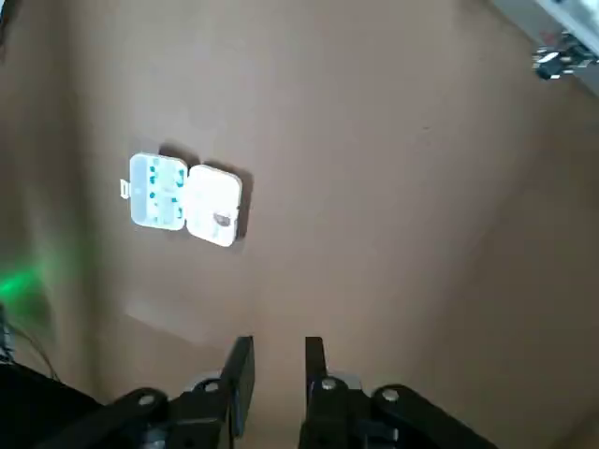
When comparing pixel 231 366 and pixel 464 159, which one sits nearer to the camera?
pixel 231 366

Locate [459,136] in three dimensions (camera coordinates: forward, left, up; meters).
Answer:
(0.392, -0.172, 0.098)

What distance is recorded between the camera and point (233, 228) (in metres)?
0.52

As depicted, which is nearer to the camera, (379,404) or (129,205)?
(379,404)

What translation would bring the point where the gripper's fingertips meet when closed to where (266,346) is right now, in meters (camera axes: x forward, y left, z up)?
(0.461, 0.050, -0.151)

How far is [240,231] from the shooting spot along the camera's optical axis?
0.53 m

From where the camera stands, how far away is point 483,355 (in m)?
0.50

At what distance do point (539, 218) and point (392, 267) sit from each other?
0.584 feet

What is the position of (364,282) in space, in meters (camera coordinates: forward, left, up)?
(0.505, -0.089, -0.078)

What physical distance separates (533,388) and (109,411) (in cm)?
57.7

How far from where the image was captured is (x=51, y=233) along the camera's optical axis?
0.66 m

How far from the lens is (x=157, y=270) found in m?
0.62

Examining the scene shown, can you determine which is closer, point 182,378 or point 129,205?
point 129,205

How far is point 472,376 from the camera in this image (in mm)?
521

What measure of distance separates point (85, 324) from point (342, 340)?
0.54m

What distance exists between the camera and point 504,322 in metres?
0.47

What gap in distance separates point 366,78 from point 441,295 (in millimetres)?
291

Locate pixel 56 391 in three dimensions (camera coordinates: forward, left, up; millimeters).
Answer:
(875, 594, -403)

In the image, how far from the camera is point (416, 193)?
1.417 ft

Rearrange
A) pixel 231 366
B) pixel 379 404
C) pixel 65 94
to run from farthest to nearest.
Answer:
pixel 65 94 > pixel 231 366 > pixel 379 404

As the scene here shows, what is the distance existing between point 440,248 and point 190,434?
42.3 cm

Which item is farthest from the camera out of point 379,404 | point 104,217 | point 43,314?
point 43,314

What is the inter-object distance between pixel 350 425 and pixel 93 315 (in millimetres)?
781

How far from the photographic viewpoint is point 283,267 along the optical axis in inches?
21.06

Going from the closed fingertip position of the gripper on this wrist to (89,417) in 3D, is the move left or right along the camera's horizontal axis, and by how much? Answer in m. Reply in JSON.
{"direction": "left", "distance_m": 0.046}

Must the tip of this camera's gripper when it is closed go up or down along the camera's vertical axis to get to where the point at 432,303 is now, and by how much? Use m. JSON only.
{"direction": "down", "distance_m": 0.050}

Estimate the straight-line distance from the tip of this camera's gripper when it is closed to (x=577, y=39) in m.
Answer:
0.28
